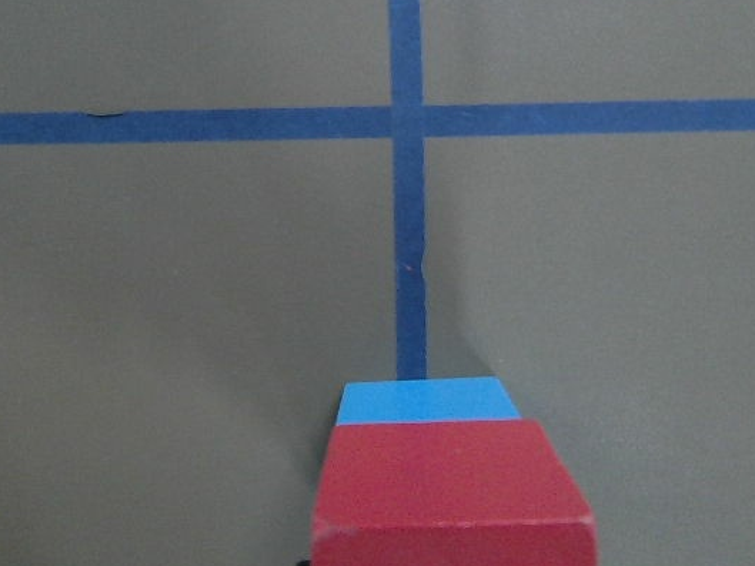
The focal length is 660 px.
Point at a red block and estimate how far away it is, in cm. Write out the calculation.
Location: (430, 496)
Edges: (318, 497), (583, 497)
Apparent size = 583 − 318 = 265 px
Actual size ≈ 5.1 cm
Distance from the camera = focal length × actual size ÷ apparent size = 660 × 5.1 ÷ 265 = 12.7 cm
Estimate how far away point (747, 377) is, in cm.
21.8
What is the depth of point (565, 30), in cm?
20.9
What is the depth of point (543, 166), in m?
0.212
